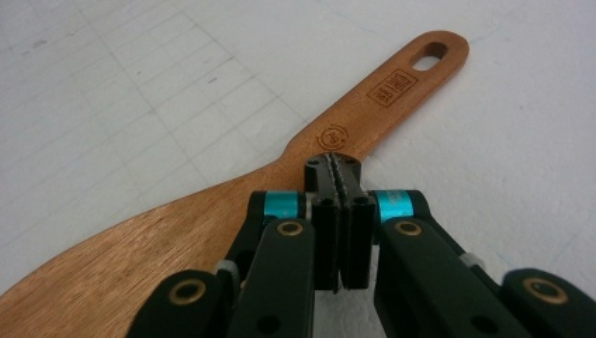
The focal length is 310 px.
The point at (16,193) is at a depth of 13.3 centimetres.
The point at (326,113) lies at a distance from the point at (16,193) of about 14.0 centimetres.
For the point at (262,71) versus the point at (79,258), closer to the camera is the point at (79,258).
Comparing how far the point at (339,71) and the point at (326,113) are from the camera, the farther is the point at (339,71).
